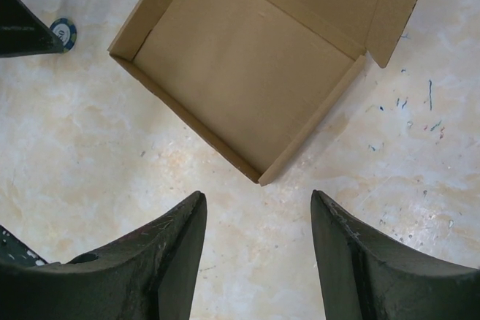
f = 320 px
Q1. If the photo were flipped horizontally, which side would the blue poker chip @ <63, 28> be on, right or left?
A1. right

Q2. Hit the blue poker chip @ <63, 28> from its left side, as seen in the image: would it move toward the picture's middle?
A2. yes

